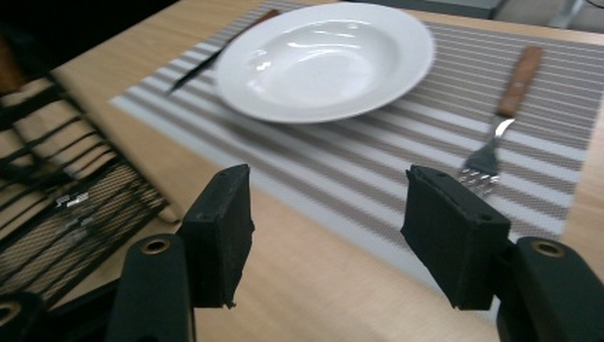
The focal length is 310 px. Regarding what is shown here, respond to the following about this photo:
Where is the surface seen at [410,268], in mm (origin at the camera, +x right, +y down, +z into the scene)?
(66, 59, 185)

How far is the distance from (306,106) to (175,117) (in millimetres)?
144

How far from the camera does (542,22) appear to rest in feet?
4.687

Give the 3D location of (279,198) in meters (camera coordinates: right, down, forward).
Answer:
(-0.016, 0.021, 0.235)

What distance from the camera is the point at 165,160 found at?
0.286 meters

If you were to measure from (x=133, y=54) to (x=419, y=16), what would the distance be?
40.2cm

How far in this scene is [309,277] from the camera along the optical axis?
0.193 m

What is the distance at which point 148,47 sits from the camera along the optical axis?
18.19 inches

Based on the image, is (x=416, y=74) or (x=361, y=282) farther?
(x=416, y=74)

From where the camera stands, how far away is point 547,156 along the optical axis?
219 millimetres

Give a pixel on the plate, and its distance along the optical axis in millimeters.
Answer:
[324,60], 339 millimeters

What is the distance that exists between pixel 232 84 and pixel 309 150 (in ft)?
0.338

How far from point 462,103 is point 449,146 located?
0.055 meters

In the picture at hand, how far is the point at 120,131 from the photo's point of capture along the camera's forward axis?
0.329 m

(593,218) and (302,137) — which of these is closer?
(593,218)

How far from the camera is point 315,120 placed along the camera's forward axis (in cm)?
23.3

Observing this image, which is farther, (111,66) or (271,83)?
(111,66)

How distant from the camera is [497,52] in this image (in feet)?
1.007
